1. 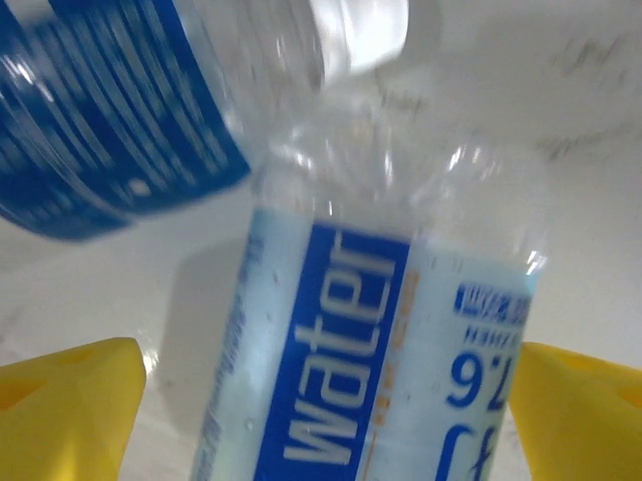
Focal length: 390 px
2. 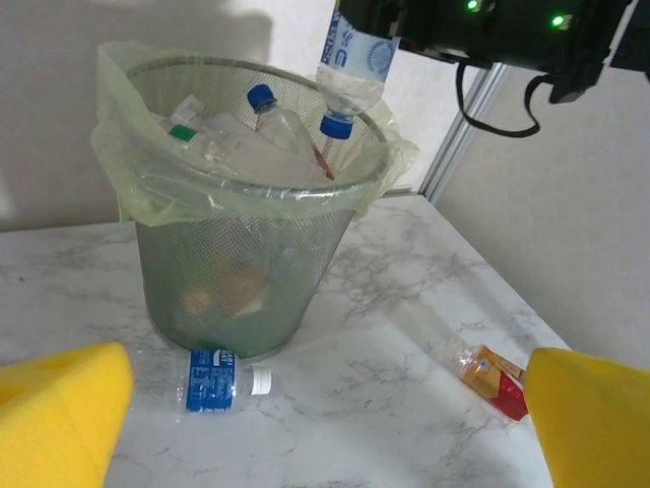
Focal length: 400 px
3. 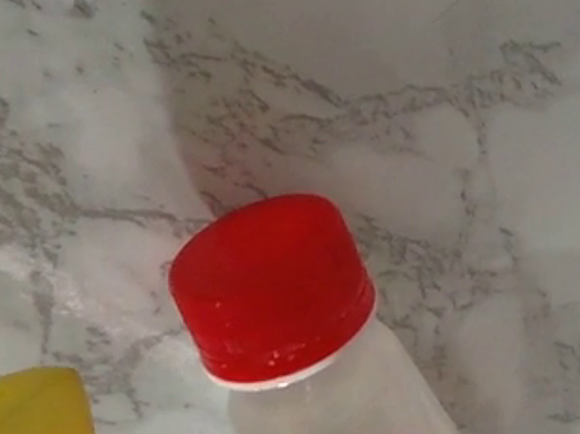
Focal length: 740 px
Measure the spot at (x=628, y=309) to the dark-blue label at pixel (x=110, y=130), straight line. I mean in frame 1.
roughly 146 mm
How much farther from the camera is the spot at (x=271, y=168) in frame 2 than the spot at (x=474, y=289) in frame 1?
283 mm
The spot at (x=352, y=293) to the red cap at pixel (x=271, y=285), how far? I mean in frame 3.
roughly 13 mm
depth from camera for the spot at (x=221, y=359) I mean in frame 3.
roughly 115 mm
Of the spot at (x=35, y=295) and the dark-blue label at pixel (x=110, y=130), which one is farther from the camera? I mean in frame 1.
the spot at (x=35, y=295)
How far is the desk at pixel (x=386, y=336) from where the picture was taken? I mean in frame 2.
roughly 594 mm
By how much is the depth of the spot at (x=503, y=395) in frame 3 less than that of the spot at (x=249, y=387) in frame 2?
264 mm
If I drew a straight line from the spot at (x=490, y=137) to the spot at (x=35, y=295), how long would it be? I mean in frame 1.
roughly 146 mm
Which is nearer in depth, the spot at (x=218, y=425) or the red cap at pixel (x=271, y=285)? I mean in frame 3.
the red cap at pixel (x=271, y=285)
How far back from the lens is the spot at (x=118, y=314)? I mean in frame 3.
roughly 134 mm
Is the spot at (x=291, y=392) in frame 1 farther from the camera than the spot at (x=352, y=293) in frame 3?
no
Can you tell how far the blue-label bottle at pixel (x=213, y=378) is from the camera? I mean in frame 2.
roughly 410 mm
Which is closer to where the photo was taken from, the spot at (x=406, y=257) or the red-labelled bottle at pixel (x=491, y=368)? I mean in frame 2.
the red-labelled bottle at pixel (x=491, y=368)
